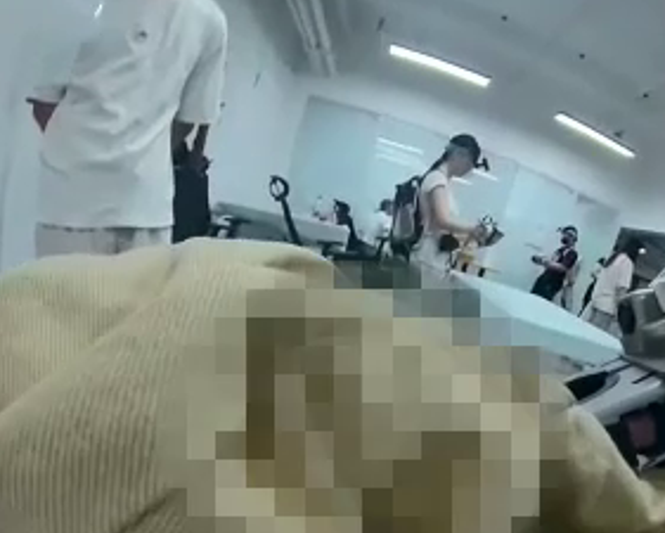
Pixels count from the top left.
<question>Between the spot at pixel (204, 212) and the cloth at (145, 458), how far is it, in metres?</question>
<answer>3.229</answer>
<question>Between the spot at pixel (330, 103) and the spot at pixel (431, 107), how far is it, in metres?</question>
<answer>1.290</answer>
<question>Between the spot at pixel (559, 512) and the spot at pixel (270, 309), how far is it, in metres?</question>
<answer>0.095</answer>
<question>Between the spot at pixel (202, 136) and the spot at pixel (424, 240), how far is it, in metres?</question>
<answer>1.625</answer>
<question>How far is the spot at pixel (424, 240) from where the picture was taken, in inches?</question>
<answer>79.4</answer>
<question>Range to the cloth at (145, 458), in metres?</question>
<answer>0.070</answer>
